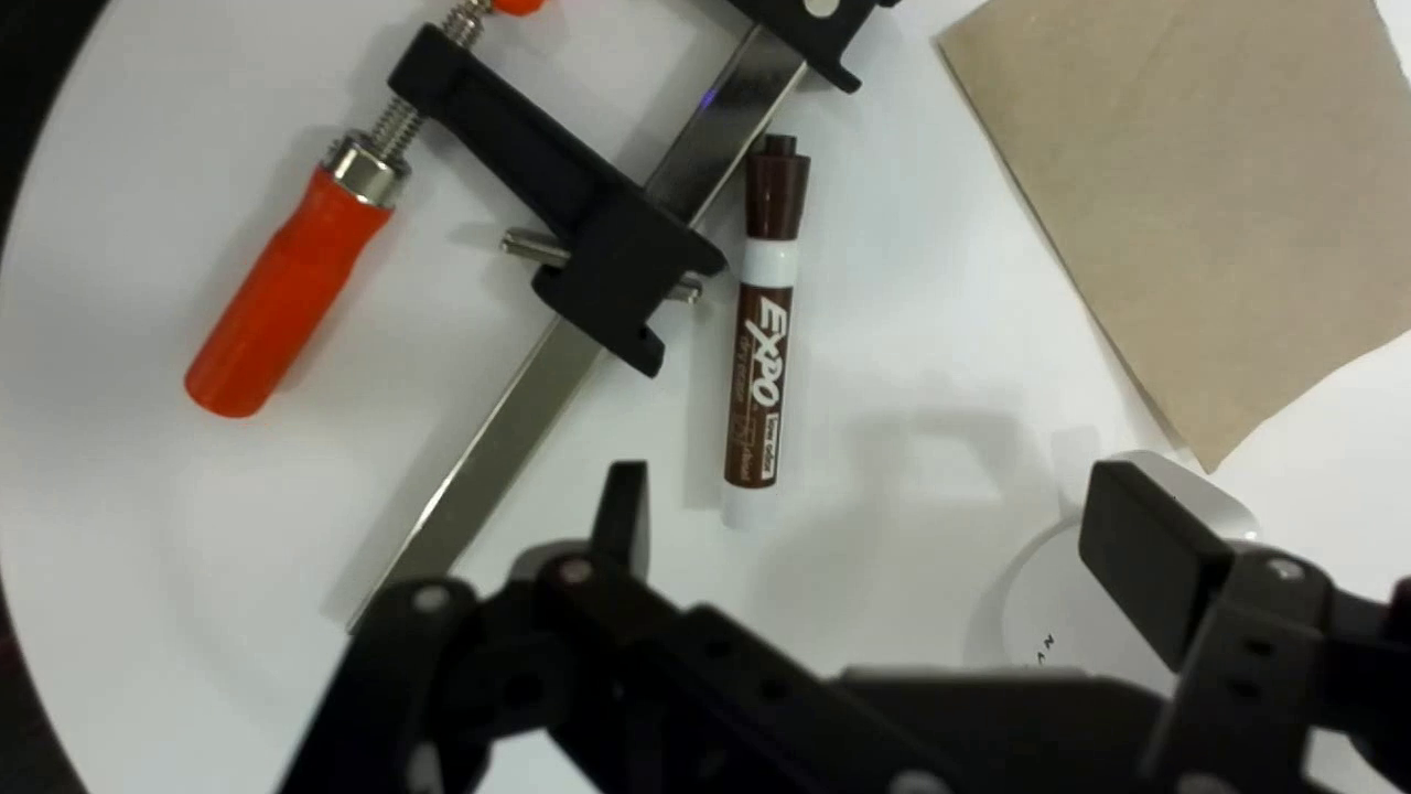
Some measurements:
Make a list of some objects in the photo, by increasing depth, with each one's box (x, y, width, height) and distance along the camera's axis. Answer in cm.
1. bar clamp: [388, 0, 509, 376]; 21.2 cm
2. brown Expo marker: [722, 135, 88, 394]; 21.5 cm
3. brown paper sheet: [940, 0, 471, 470]; 23.7 cm

